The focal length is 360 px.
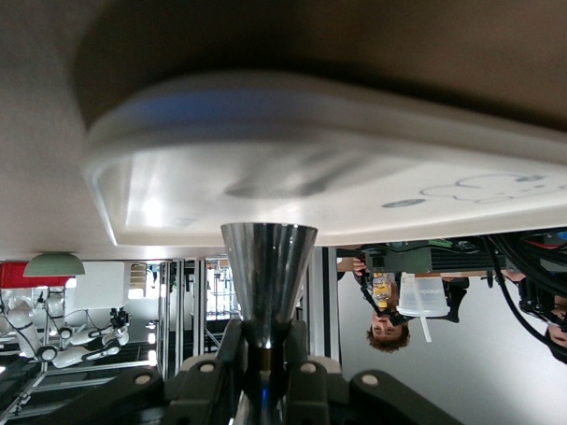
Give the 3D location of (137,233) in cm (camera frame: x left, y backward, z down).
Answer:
(11.1, -27.7, 1.6)

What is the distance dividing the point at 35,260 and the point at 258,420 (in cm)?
94.2

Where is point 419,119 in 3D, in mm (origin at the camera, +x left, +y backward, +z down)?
(-28, -74, -19)

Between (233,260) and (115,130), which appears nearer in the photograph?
(115,130)

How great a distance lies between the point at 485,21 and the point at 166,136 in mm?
57

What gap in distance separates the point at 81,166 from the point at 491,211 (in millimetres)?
218

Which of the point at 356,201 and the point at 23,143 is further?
the point at 356,201

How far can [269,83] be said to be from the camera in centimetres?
6.2

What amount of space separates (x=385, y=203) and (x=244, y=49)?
0.12 metres

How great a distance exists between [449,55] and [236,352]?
0.376 feet

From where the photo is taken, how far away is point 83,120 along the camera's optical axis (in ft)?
0.27

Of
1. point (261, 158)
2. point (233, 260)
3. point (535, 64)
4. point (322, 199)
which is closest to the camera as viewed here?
point (535, 64)

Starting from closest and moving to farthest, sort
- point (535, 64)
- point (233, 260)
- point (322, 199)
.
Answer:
point (535, 64), point (322, 199), point (233, 260)

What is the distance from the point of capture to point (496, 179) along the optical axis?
128mm

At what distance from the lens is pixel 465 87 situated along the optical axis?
6.7cm

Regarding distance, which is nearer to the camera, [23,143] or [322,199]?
[23,143]

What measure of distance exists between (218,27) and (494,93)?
0.05 meters

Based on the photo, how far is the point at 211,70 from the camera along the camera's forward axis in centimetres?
6.1

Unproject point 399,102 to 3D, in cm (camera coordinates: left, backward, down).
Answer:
(-2.3, -7.1, -2.2)

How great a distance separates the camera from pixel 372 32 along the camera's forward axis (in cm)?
5.2

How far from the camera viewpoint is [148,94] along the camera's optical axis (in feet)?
0.22

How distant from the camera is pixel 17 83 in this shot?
66 mm

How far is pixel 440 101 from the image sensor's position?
7.2 cm
